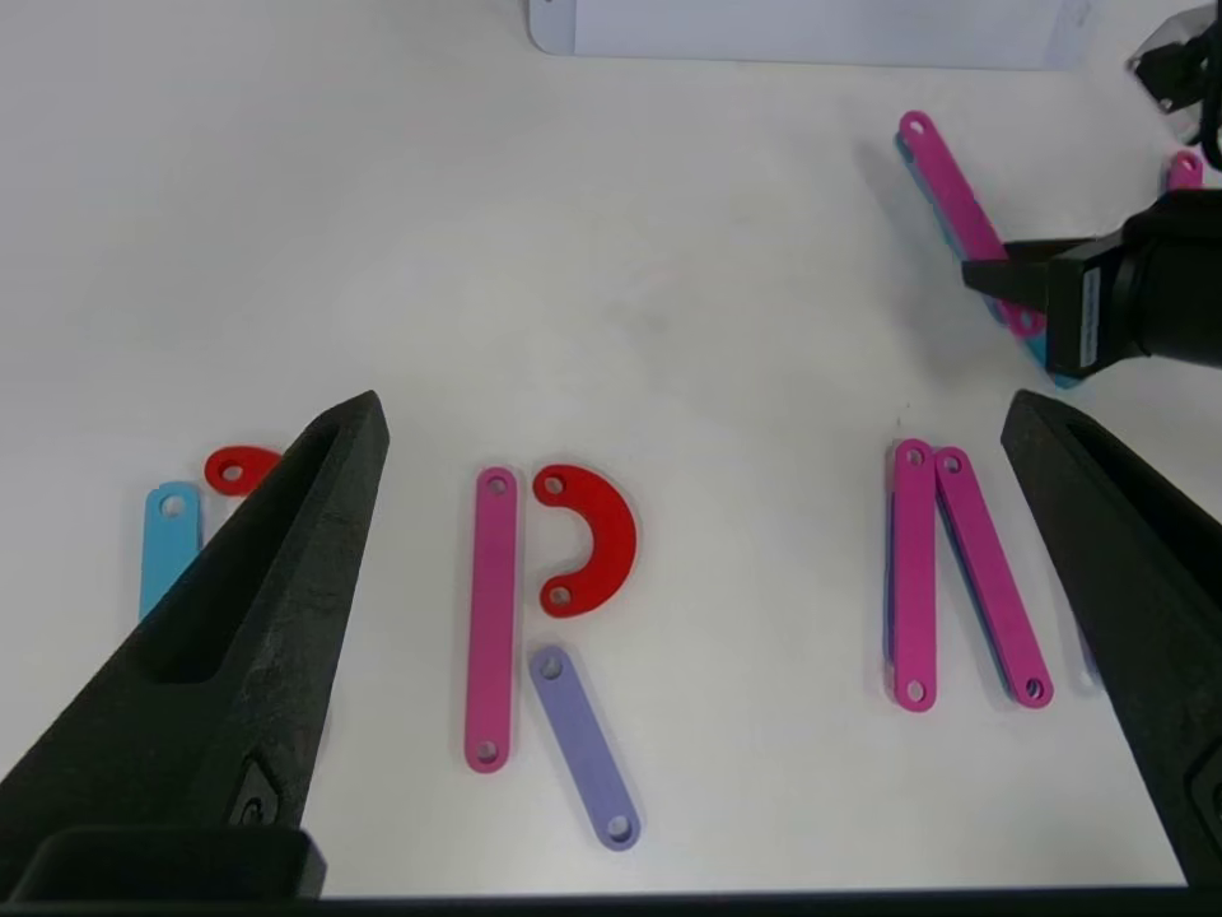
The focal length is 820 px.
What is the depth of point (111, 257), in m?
0.375
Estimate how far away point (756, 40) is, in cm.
47.6
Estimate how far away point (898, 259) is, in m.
0.457
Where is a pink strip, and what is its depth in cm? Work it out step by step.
Location: (486, 743)
Edges: (486, 772), (500, 468)
Size in the image = sqrt((500 - 486)**2 + (772 - 468)**2) = 304 px
True size ~ 12.9 cm
Depth = focal length * true size / size in the image = 820 * 12.9 / 304 = 34.8 cm
